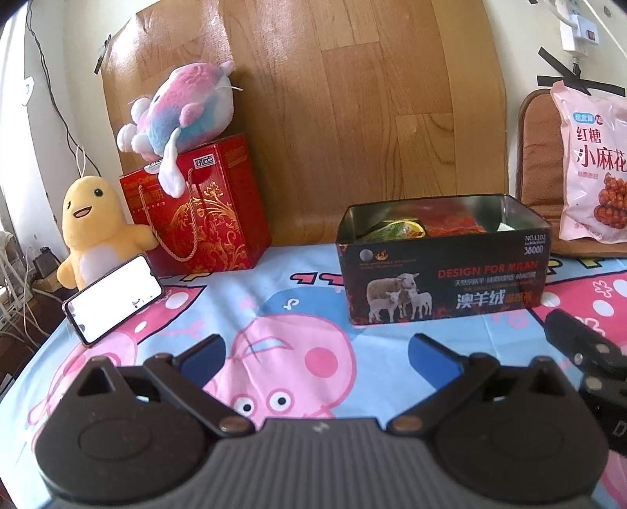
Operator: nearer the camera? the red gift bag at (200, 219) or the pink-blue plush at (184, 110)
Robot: the pink-blue plush
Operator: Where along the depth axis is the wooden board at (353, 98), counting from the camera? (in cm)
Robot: about 36.8 centimetres
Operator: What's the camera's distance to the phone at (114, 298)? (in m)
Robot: about 0.342 metres
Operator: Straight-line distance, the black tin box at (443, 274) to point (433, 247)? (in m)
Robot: about 0.027 metres
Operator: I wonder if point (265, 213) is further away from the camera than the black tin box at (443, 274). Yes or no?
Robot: yes
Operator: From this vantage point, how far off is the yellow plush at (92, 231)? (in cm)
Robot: about 31.3 centimetres
